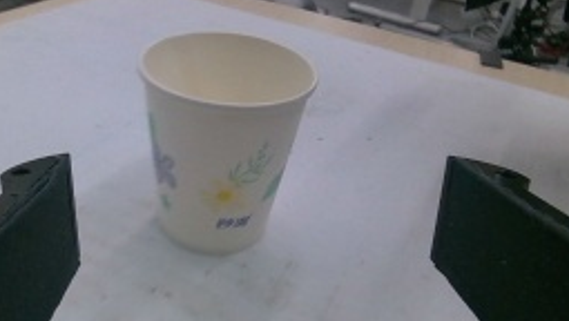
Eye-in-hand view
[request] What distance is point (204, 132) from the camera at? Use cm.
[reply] 17.9 centimeters
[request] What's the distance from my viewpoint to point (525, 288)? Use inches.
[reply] 3.1 inches
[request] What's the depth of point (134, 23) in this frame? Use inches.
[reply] 17.5 inches
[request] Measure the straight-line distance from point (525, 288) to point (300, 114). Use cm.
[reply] 12.8 centimeters
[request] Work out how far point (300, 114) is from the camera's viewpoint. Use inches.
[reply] 7.8 inches
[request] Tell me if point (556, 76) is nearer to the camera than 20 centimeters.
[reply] No
